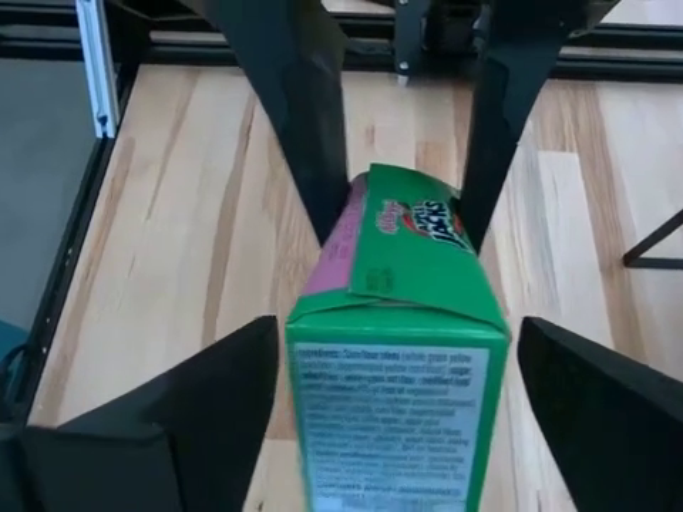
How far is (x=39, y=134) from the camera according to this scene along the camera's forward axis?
61.60 inches

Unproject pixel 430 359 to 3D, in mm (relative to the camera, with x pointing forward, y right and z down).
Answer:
(91, 18, 20)

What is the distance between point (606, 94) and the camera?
0.523 m

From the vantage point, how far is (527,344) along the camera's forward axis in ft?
0.344

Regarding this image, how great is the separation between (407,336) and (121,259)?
1.382 feet

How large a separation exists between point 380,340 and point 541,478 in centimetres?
34.7

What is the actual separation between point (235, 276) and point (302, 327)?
0.358m

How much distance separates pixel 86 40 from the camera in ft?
1.558

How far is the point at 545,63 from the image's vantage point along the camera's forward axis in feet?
0.339

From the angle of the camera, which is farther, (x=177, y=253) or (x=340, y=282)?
(x=177, y=253)

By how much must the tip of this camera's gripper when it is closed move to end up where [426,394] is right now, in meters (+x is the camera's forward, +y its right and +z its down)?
(-0.014, 0.003, 0.009)

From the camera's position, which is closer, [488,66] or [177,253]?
[488,66]

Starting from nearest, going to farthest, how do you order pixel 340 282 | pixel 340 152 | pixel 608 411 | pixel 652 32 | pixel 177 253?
pixel 608 411 → pixel 340 282 → pixel 340 152 → pixel 177 253 → pixel 652 32

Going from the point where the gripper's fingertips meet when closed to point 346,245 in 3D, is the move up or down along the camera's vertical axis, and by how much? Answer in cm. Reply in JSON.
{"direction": "up", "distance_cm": 2.2}

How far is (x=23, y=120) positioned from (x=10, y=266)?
555mm

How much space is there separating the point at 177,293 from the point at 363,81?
1.030ft

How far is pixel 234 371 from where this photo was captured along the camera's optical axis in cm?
8.2

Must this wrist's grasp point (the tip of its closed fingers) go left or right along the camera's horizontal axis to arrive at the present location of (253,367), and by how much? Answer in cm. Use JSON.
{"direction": "left", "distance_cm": 3.2}

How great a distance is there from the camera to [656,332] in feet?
1.327

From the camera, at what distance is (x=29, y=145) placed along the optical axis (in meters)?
1.545

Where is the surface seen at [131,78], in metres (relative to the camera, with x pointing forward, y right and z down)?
(0.541, -0.242, -0.205)

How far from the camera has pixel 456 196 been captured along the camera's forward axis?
0.425 ft

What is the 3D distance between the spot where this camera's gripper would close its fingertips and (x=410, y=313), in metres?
0.019

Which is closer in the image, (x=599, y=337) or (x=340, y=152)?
(x=340, y=152)

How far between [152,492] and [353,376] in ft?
0.149

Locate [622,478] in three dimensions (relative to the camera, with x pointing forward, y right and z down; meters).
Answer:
(0.071, 0.045, 0.036)

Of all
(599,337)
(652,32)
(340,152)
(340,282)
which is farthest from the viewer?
(652,32)
